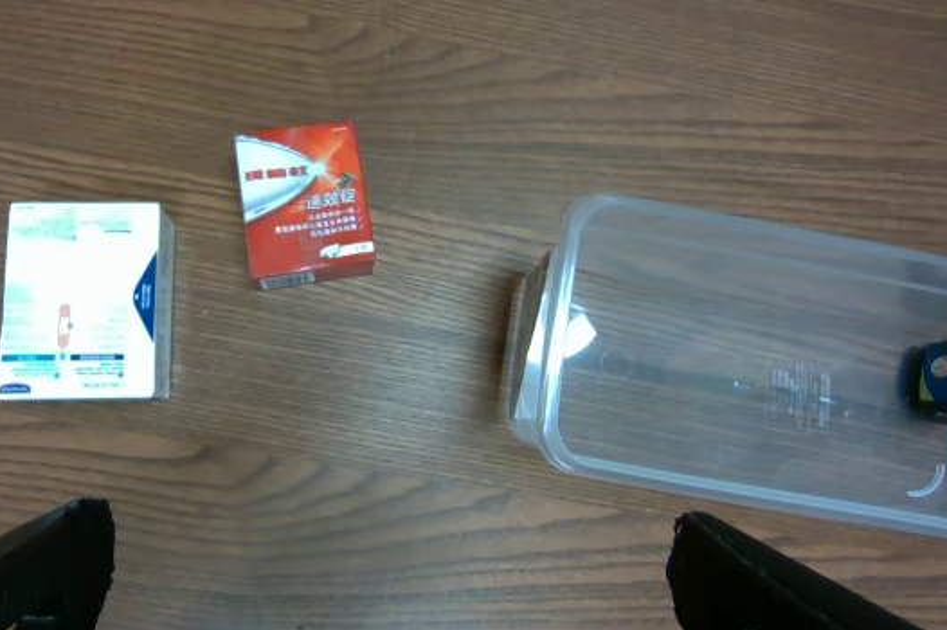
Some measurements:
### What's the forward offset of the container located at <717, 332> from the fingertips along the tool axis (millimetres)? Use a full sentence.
To be level with the container located at <717, 332>, the gripper must still advance 265 mm.

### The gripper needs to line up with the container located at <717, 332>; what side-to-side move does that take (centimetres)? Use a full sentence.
The side-to-side move that centers the gripper on the container located at <717, 332> is 21.2 cm right.

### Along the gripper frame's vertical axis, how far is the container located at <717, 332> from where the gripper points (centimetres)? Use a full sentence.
The gripper's vertical error to the container located at <717, 332>, expressed in its own frame, is 9.6 cm down.

